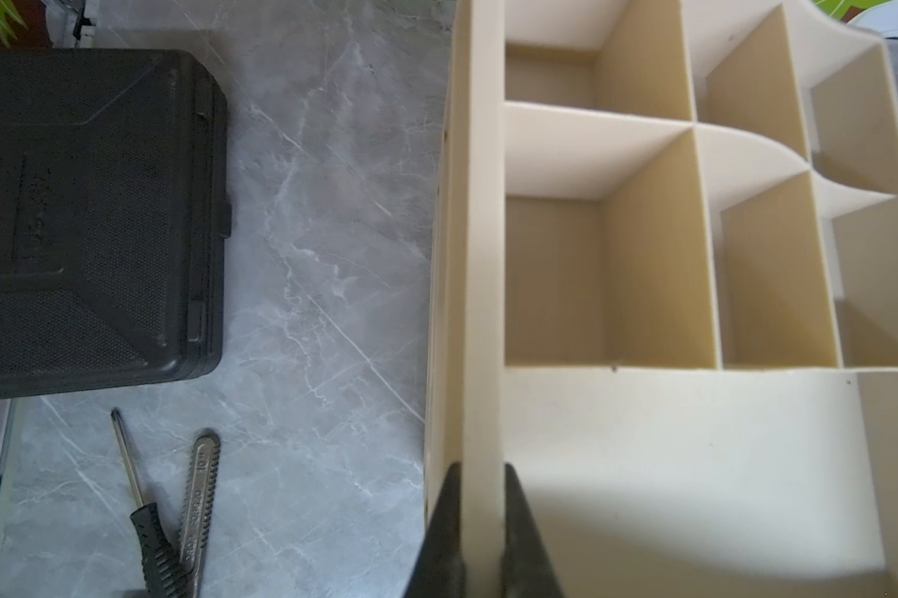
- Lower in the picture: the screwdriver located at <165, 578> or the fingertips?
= the screwdriver located at <165, 578>
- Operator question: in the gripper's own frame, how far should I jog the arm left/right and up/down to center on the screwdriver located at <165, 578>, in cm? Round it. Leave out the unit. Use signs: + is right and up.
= [-21, -22]
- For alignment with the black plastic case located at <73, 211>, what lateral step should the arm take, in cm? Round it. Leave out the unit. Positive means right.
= -27
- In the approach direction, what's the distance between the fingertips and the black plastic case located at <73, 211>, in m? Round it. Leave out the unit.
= 0.20
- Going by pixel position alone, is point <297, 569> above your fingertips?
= no
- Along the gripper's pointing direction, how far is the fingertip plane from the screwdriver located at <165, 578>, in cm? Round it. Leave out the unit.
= 9
